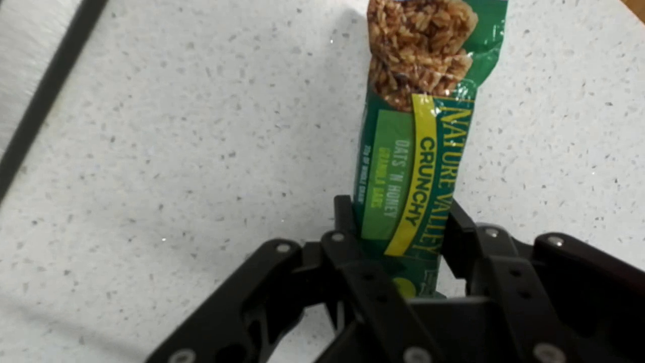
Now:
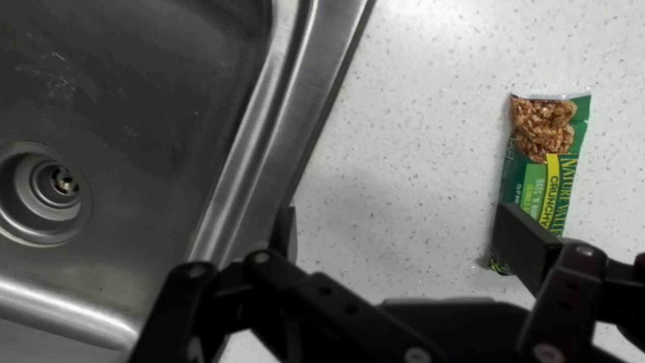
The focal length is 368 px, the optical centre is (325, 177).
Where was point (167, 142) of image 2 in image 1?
out of view
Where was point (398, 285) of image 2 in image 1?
hidden
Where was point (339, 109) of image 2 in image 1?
[108, 28]
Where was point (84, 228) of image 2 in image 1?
out of view
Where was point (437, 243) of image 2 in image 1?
hidden
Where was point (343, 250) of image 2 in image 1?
[114, 257]
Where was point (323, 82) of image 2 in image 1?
out of view
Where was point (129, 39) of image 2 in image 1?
out of view
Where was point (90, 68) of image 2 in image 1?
out of view
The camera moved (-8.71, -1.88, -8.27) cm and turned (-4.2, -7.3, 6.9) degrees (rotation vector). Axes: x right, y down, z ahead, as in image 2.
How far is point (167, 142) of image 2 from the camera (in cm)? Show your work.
In image 1: out of view, so can't triangulate
Depth by eye ≈ 36.8 cm
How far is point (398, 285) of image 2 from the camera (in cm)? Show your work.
In image 1: hidden, so can't triangulate
Depth by eye ≈ 28.6 cm
